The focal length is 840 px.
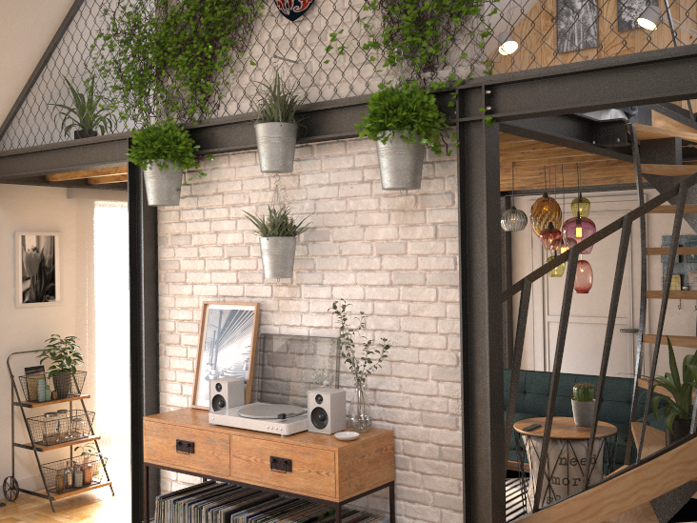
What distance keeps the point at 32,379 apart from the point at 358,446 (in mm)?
3556

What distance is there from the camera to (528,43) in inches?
337

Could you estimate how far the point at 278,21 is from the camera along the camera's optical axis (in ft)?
14.3

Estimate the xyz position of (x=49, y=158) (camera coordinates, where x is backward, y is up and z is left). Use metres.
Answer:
(-5.52, 0.68, 1.97)

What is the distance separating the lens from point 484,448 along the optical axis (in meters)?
3.65

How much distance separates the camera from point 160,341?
16.3 feet

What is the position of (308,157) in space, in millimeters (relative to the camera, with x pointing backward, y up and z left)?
(-4268, 527, 205)

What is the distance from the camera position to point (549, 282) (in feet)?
27.9

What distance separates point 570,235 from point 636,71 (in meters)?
2.53

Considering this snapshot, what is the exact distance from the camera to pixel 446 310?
3801 mm

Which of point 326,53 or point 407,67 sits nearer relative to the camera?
point 407,67

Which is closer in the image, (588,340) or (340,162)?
(340,162)

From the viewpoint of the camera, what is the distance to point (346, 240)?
4.13 m

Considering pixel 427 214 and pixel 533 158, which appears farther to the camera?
pixel 533 158

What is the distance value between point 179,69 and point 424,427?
235cm

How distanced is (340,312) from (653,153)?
229 centimetres

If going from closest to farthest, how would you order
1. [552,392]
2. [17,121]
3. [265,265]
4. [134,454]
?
[552,392]
[265,265]
[134,454]
[17,121]

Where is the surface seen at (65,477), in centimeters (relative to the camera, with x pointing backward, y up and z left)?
(-619, -158, 207)

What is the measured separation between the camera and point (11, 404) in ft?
20.6

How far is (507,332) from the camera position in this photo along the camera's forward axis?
867cm

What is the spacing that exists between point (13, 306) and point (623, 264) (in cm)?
468

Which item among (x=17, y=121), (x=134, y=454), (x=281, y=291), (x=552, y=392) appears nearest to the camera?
(x=552, y=392)

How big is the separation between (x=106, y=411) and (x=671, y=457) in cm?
489
